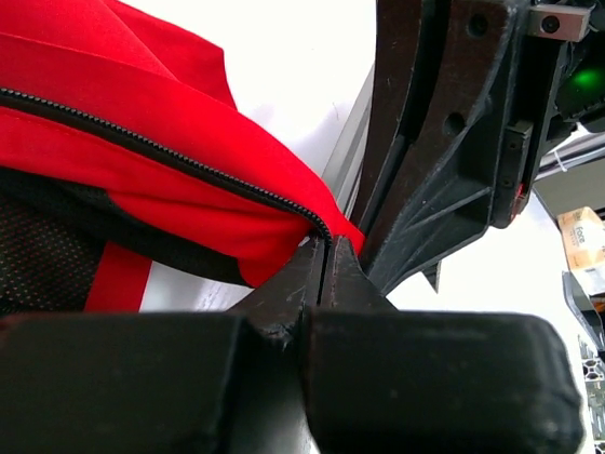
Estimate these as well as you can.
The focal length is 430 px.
Input: Checking alignment with the zip teeth at 161,148: does the arm go left or right? Reply in plain English. Don't guess: give 'n/a' if it isn't shown.
Output: Left, judging by the image.
